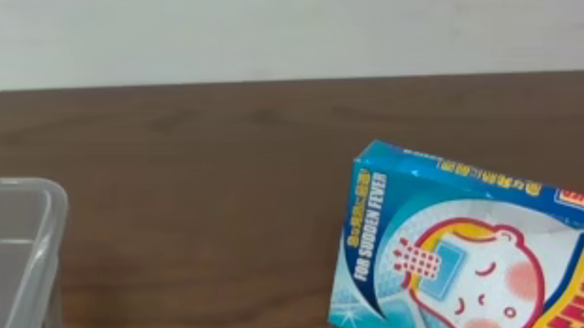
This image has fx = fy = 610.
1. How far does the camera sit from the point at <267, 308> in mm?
345mm
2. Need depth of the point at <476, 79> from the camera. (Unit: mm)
650mm
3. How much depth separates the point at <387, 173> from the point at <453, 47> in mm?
356mm
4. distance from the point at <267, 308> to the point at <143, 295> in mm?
72mm
